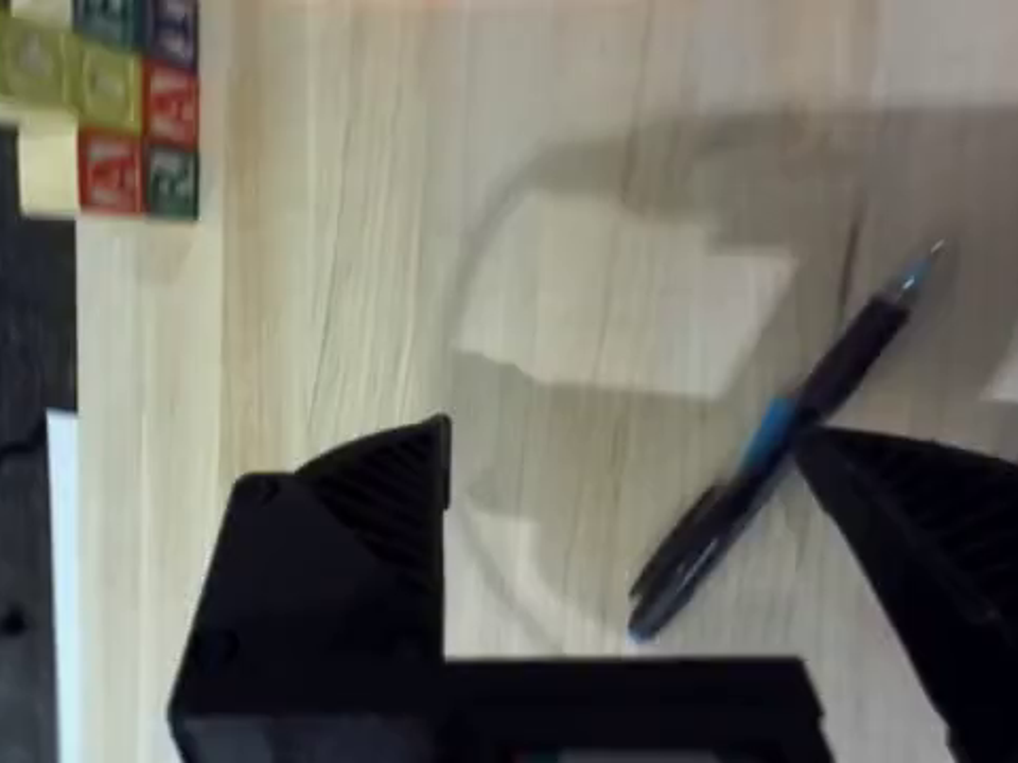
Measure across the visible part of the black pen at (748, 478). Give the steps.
Real span ≈ 14.3 cm
Edge pixels: (630, 628), (934, 244)
Span in the image = √((934 - 630)² + (628 - 244)²) = 490 px
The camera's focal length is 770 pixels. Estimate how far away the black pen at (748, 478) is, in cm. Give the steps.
Depth = focal length · real span / span in the image = 770 · 14.3 / 490 = 22.5 cm
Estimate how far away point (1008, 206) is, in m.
0.202
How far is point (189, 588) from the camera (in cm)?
34.5
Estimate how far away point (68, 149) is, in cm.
26.6
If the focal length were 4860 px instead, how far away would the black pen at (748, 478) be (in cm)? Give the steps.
Depth = focal length · real span / span in the image = 4860 · 14.3 / 490 = 141.8 cm
